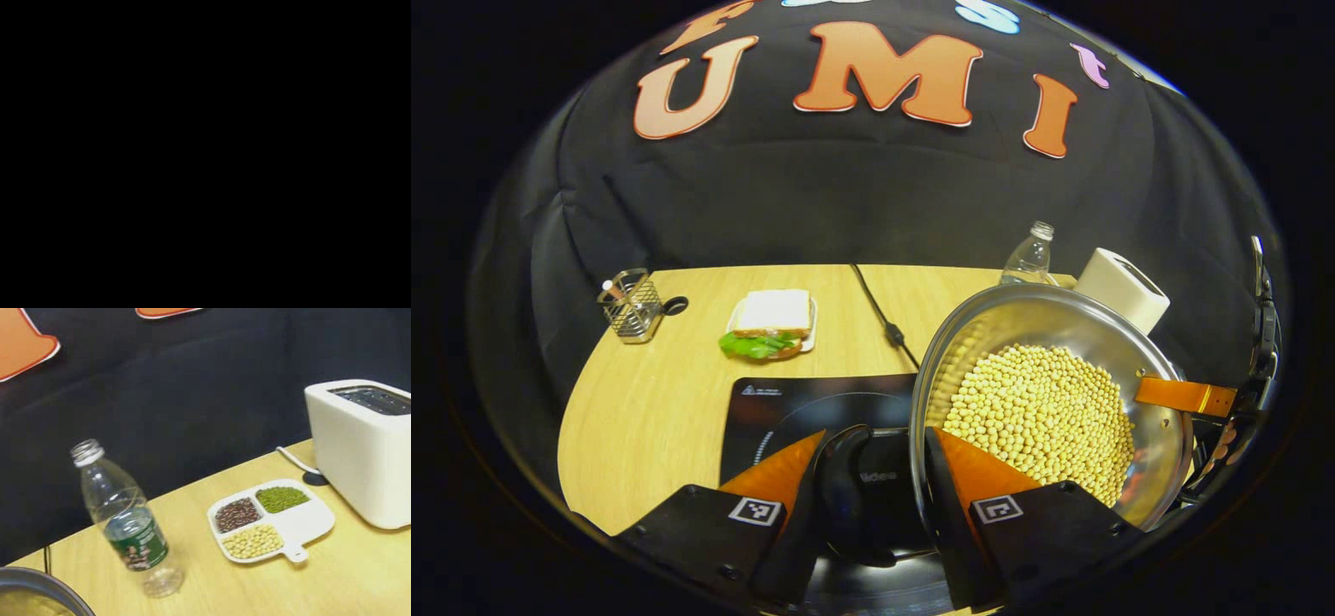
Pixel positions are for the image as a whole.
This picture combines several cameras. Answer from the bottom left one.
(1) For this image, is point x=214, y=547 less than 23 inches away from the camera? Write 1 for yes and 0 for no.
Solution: 1
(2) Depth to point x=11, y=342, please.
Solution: ~452 millimetres
